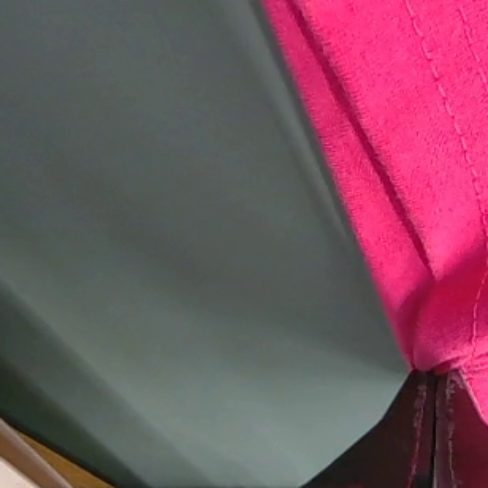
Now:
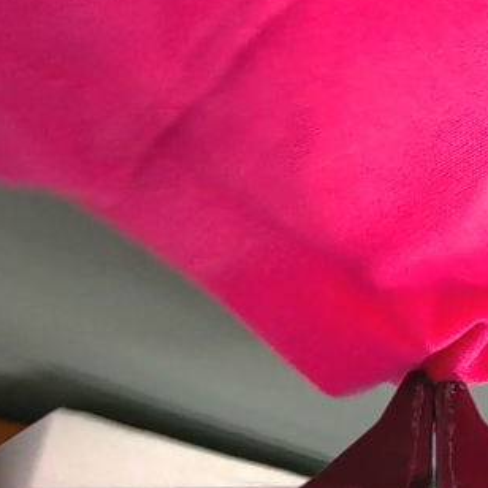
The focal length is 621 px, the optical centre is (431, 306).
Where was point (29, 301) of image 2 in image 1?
[297, 441]
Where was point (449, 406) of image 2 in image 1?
on the gripper
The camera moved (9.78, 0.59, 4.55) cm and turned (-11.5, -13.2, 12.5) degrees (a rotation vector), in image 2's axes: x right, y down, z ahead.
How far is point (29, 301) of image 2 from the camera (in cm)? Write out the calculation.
Match in image 1: (297, 441)
Lens distortion: too large to triangulate
Estimated depth ≈ 13.6 cm
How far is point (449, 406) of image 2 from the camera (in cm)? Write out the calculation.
Match in image 1: it moves with the camera, so can't triangulate
Estimated depth ≈ 11.6 cm
